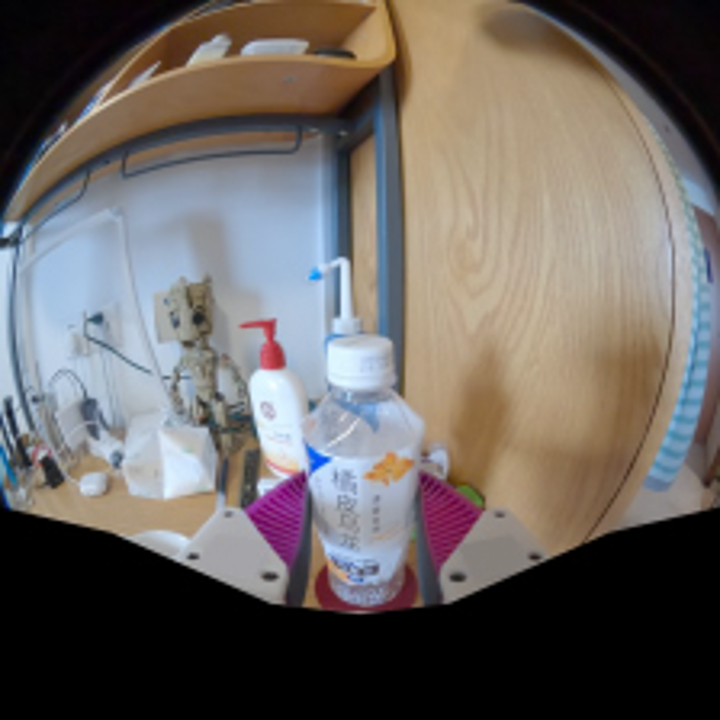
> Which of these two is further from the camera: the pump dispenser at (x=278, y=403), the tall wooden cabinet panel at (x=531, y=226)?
The pump dispenser.
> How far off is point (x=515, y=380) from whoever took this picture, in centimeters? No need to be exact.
Approx. 21cm.
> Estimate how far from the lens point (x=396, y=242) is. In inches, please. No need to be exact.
Approx. 13in.
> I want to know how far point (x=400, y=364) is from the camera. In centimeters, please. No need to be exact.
Approx. 37cm.
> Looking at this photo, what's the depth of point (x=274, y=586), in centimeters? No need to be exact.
Approx. 5cm.
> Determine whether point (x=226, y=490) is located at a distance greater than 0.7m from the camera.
No.
